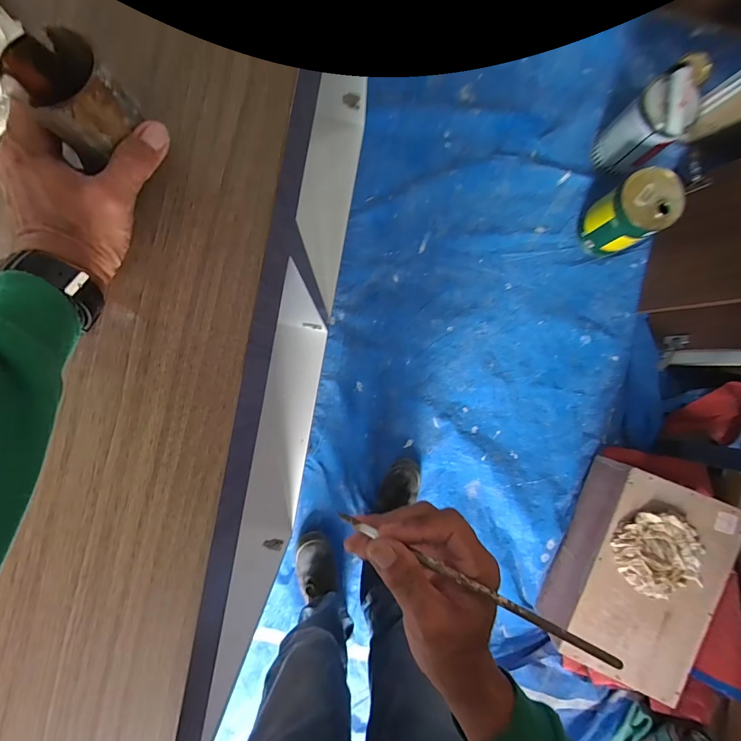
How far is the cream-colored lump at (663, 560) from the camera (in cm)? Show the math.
Edges: (612, 551), (705, 551)
Real size ≈ 22.5 cm
Apparent size = 705 − 612 = 93 px
Focal length ≈ 370 px
Distance from the camera = focal length × real size / apparent size = 370 × 22.5 / 93 = 89.5 cm
